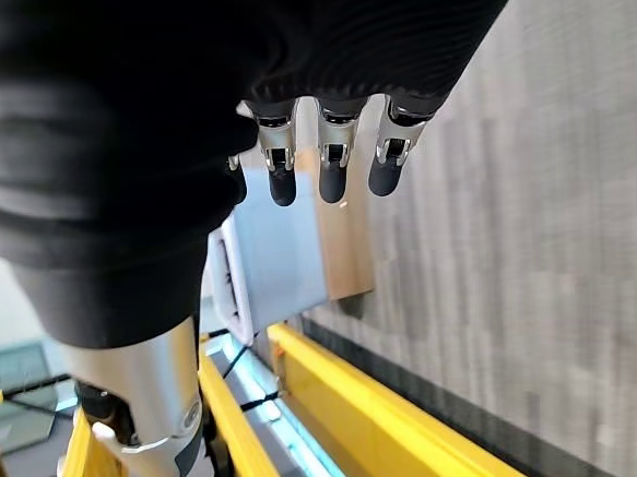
How far away from the viewer does point (x=370, y=311) sit? Report lengths in centimeters.
About 104.9cm
Check whether point (x=492, y=195) lies at a greater depth than point (x=443, y=252).
Nope
How long would a straight line from point (x=443, y=252) to point (x=615, y=392) be? Report lengths in centimeters.
About 36.2cm
Distance of point (x=625, y=257) from the lens? Report lengths in centimeters.
About 49.0cm
is point (x=274, y=11) more distant from the lens than point (x=563, y=332)
Nope
Camera distance of point (x=615, y=392)? Report lengths in centimeters.
About 52.6cm
Tell me the distance between point (x=625, y=257) and point (x=563, y=332). Report lengths in centimeters.
About 15.9cm
